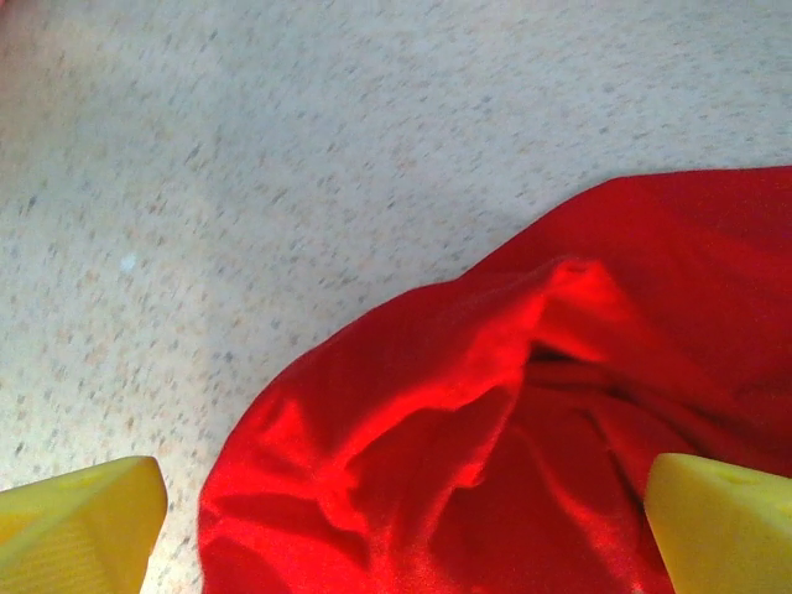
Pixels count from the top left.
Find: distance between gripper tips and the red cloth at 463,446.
Distance is 6.1 centimeters.
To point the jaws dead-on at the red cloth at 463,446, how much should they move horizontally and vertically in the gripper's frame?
It's 1.9 centimeters to the right and 3.4 centimeters down.
